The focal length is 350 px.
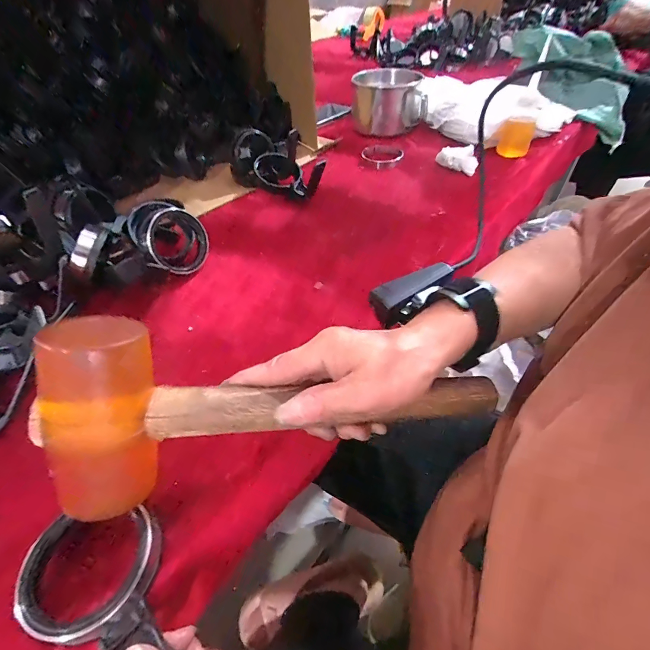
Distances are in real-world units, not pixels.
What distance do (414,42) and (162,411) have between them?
1538mm

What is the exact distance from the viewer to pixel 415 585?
0.294m

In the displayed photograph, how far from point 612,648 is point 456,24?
59.24 inches

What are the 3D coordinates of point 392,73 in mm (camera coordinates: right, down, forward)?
(138, -510, 716)

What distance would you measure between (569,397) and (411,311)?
0.396 feet

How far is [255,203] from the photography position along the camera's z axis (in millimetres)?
548

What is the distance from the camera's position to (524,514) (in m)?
0.189

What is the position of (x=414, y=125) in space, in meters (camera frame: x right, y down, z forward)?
(0.175, -0.392, 0.693)

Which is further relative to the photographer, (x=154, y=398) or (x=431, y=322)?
(x=431, y=322)

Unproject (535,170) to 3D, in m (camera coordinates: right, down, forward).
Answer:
(0.386, -0.284, 0.647)

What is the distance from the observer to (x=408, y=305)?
28.3 centimetres

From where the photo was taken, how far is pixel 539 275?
25.2cm

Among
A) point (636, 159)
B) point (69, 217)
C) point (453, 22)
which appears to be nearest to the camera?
point (69, 217)

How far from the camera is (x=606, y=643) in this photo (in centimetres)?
14.3

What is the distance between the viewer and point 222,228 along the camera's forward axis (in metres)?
0.536

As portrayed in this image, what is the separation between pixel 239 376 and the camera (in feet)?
0.746

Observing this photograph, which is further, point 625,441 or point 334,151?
point 334,151

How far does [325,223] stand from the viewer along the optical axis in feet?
1.875

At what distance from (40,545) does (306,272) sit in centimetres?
48.6

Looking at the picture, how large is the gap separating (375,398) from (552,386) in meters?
0.108

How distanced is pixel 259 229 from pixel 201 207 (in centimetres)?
9.3

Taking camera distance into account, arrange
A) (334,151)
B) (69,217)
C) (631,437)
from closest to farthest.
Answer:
1. (631,437)
2. (69,217)
3. (334,151)
